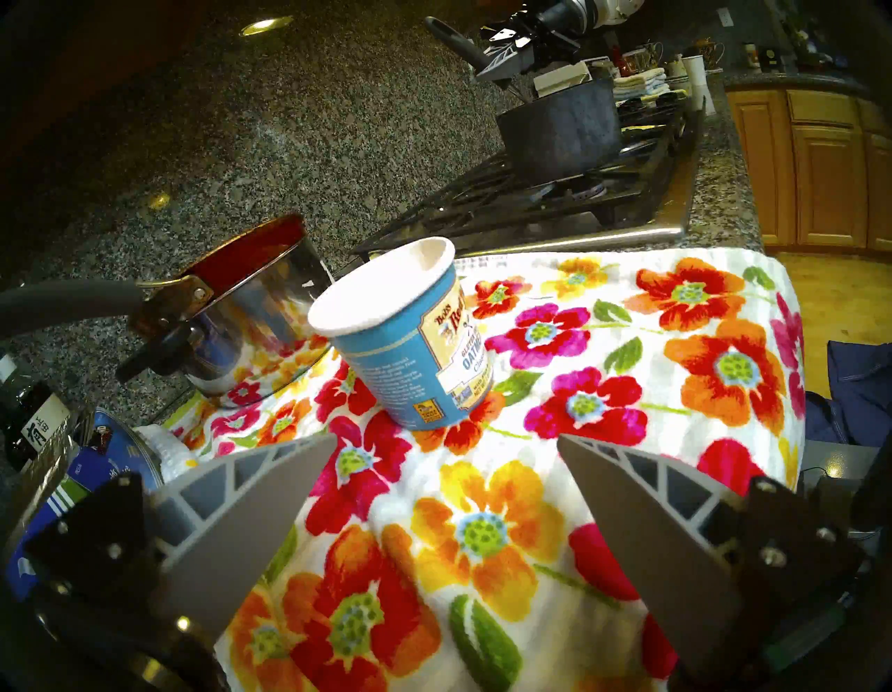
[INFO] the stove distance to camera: 27.2 centimetres
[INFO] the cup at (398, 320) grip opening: 6.9 centimetres
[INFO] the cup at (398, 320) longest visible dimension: 11.2 centimetres
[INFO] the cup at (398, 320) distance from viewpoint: 14.7 centimetres
